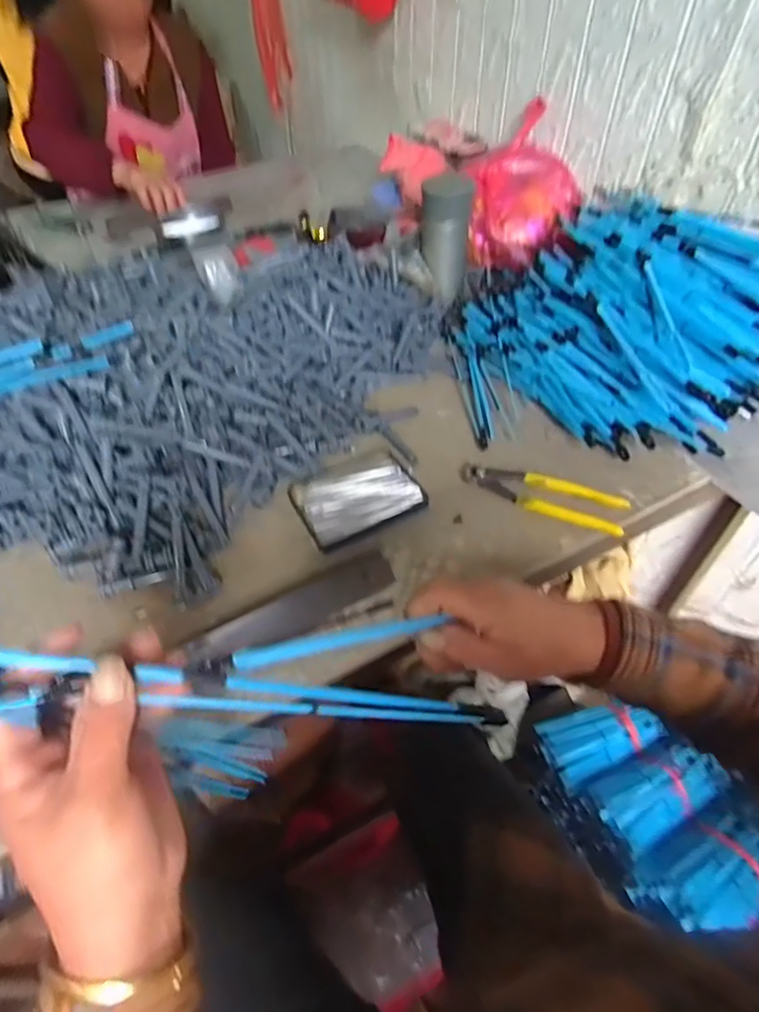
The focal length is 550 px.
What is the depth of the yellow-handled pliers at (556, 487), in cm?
57.6
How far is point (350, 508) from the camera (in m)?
0.586
